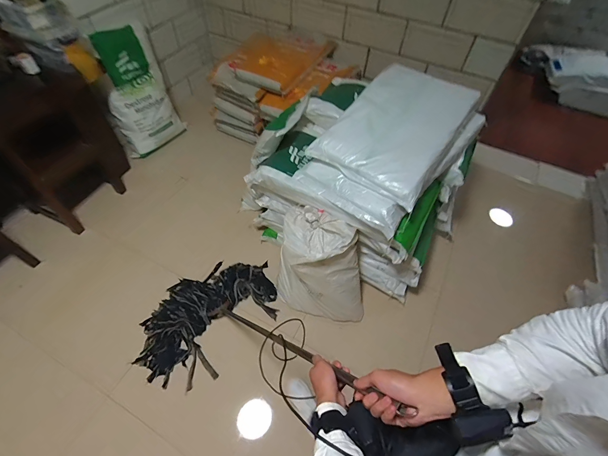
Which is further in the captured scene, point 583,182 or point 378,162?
point 583,182

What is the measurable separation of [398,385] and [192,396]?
3.847 ft

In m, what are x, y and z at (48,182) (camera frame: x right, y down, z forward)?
(-1.434, -0.254, 1.720)

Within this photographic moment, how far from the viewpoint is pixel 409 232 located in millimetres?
1298

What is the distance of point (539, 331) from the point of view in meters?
0.416

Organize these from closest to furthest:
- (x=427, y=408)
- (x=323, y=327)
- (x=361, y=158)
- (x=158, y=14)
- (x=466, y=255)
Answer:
(x=427, y=408) < (x=361, y=158) < (x=323, y=327) < (x=466, y=255) < (x=158, y=14)

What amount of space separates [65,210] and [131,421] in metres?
1.099

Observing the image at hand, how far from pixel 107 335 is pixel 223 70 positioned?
1606 mm

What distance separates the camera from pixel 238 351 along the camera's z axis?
1.427 m

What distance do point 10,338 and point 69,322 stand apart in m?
0.226

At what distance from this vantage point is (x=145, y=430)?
1243 millimetres

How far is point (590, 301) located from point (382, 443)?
5.353 feet

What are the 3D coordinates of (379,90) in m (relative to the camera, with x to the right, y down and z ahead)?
(0.327, -0.596, 1.326)

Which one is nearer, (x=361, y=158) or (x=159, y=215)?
(x=361, y=158)

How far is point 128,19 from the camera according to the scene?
1.834m

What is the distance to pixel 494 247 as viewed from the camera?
1.983 meters

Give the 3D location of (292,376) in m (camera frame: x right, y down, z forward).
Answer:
(-0.048, 0.621, 1.285)

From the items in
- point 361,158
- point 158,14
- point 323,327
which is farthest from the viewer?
point 158,14

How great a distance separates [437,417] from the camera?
0.425 metres

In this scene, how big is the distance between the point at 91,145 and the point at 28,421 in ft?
4.364

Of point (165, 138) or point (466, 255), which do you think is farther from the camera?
point (165, 138)

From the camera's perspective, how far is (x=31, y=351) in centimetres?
139.6

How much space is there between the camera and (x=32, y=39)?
1.440 m
